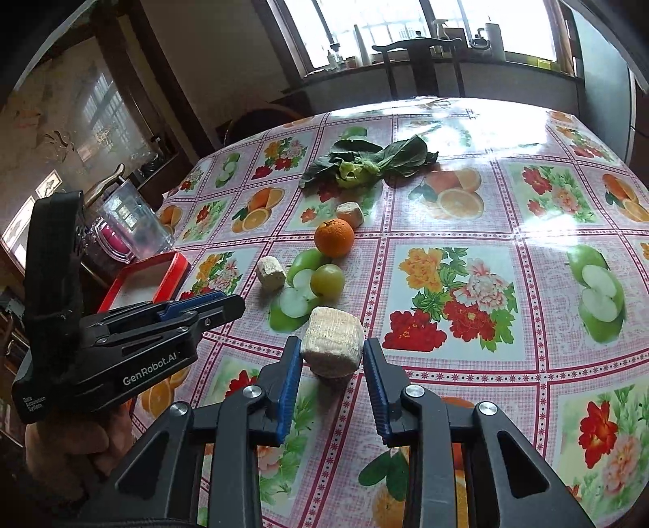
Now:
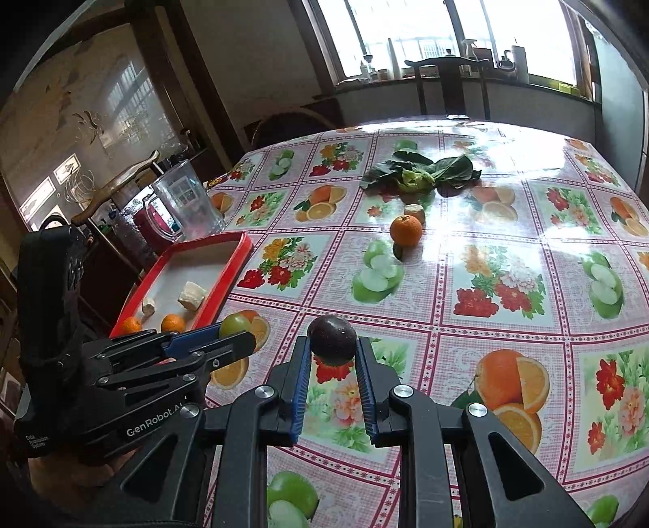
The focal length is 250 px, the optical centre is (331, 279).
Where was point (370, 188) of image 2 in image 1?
[307, 187]
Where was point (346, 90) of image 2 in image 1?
[314, 81]
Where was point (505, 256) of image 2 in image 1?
[463, 261]
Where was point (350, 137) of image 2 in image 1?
[295, 130]
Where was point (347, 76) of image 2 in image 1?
[315, 67]
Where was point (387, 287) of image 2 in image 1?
[306, 312]
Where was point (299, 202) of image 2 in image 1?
[238, 210]
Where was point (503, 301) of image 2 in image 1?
[455, 326]
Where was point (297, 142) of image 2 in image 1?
[244, 143]
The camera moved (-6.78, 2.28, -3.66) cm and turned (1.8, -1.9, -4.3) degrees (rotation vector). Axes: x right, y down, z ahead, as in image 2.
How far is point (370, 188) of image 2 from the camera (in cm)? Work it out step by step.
In image 1: (307, 187)
Lens distortion: small
Corrected for the turn = (307, 187) rotated by (-1.8, 1.9, 4.3) degrees = (322, 195)
Parallax in x = 322 - 370 = -48 px
Pixels from centre = 322 - 331 = -9 px
Depth = (focal length * move right - pixels from centre * move ahead) / parallax = (250 * (-6.78) - (-9) * (-3.66)) / (-48) = (-1695 - 32.94) / (-48) = -1727.94 / (-48) = 36.0 cm
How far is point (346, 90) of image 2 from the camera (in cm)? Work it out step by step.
In image 1: (314, 81)
Lens distortion: too large to triangulate
Estimated depth: about 122.9 cm
